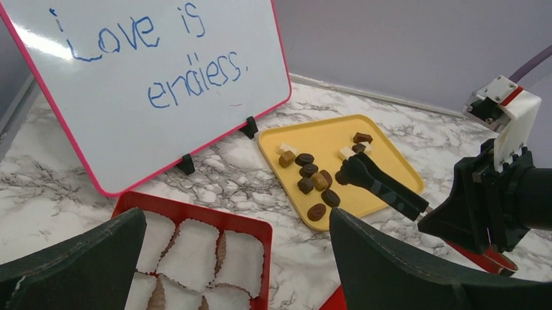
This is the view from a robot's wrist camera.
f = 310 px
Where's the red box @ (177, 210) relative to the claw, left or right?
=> Left for the red box @ (177, 210).
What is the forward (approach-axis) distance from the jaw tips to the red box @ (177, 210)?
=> Approx. 14.8 cm.
